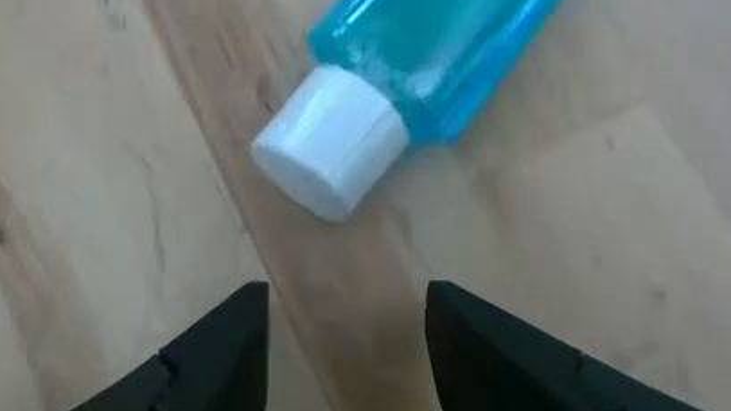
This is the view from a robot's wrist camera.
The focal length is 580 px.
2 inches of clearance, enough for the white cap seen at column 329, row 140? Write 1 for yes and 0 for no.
1

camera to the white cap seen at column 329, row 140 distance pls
9.9 centimetres

